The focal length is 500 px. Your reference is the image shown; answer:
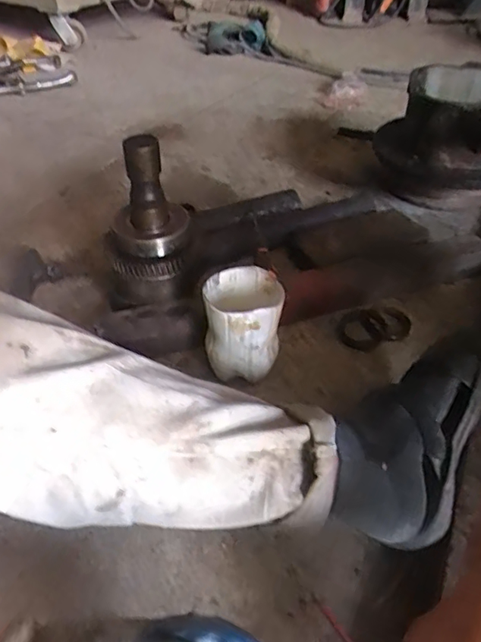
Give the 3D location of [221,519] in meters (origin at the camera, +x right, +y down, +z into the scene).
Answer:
(-0.017, 0.174, 0.437)

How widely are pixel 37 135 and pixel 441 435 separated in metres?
1.273

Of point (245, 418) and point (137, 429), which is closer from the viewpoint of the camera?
point (137, 429)

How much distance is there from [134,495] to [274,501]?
0.115 metres

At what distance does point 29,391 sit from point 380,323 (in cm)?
51.1

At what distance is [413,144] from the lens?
92.4 cm

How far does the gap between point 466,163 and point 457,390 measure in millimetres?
511

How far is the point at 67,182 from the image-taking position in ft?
3.580

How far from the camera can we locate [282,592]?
1.506 ft

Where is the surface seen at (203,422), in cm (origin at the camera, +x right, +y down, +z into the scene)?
(-2.9, 8.0, 39.4)

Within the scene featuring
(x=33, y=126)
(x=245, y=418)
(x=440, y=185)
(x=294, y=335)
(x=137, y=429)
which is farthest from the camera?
(x=33, y=126)

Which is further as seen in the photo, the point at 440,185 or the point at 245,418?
the point at 440,185

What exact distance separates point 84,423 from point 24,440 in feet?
0.137

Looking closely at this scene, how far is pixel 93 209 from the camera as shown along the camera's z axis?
103.4 centimetres

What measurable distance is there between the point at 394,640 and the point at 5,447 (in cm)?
35.6

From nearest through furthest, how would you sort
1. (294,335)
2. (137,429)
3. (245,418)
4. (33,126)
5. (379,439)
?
1. (137,429)
2. (245,418)
3. (379,439)
4. (294,335)
5. (33,126)

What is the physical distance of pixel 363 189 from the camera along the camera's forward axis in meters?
1.022

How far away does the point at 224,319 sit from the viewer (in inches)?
22.36

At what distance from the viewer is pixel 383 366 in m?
0.671

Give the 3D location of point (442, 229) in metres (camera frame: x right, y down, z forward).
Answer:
(0.408, -0.184, 1.003)

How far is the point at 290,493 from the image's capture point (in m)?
0.428

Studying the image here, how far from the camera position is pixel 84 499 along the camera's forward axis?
1.245 ft

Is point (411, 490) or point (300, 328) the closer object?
point (411, 490)
